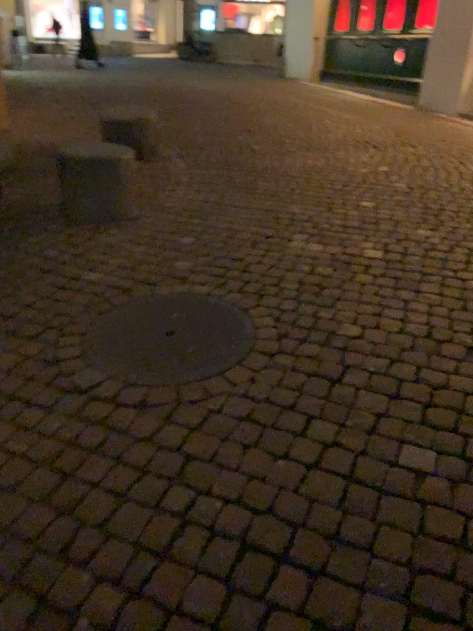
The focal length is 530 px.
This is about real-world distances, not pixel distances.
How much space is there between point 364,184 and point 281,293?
6.63 feet

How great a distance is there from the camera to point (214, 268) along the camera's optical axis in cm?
287

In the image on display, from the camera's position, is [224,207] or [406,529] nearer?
[406,529]

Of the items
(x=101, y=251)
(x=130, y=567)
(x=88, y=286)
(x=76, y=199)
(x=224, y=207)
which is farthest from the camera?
(x=224, y=207)

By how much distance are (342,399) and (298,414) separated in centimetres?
18

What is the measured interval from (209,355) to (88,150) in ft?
6.66

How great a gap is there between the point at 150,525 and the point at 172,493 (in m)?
0.12

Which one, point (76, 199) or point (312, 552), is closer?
point (312, 552)

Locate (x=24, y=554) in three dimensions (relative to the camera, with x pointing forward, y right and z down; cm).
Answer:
(136, -54, 63)

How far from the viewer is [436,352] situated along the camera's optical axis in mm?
2135

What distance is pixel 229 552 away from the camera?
1356mm

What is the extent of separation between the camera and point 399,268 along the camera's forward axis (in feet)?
9.38

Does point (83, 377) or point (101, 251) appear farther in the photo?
point (101, 251)

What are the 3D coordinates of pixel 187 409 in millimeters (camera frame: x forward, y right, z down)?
(1853, -169, 352)

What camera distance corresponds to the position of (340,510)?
147cm

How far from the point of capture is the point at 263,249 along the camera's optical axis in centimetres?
311

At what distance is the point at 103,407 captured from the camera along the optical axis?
6.12ft

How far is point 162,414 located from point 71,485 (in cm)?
39

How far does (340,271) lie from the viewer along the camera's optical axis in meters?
2.84

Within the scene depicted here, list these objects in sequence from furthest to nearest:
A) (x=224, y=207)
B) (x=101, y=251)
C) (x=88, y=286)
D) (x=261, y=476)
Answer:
(x=224, y=207) → (x=101, y=251) → (x=88, y=286) → (x=261, y=476)

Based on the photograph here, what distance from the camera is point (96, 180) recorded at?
135 inches

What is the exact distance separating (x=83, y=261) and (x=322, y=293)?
52.4 inches

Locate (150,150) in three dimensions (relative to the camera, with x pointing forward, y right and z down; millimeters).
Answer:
(4949, -798, -1481)
